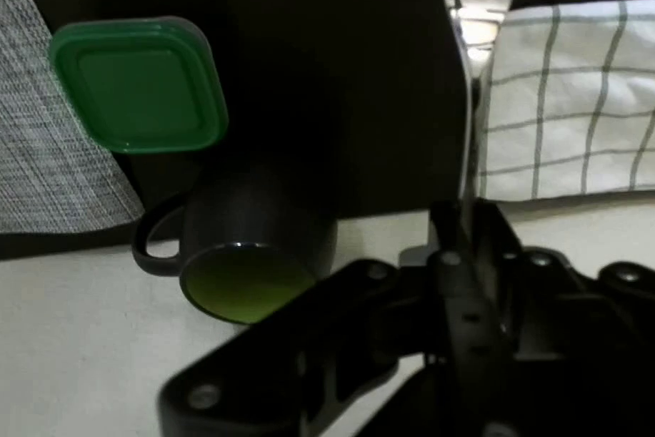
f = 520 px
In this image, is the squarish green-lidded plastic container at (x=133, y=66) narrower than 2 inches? Nope
